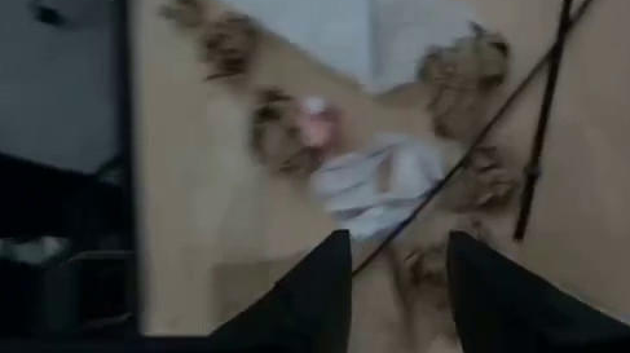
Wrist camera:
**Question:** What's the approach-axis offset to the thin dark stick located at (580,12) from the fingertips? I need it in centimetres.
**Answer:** 14.3 centimetres.

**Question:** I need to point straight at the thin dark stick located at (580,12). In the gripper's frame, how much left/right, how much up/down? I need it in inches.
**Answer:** The sideways and vertical offset from the gripper's axis to the thin dark stick located at (580,12) is 4.3 inches to the right and 2.3 inches up.

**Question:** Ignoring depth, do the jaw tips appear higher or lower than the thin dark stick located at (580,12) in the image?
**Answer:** In the image, the jaw tips appear lower than the thin dark stick located at (580,12).

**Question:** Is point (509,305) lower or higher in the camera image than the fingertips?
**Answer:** In the camera image, point (509,305) appears lower than the fingertips.

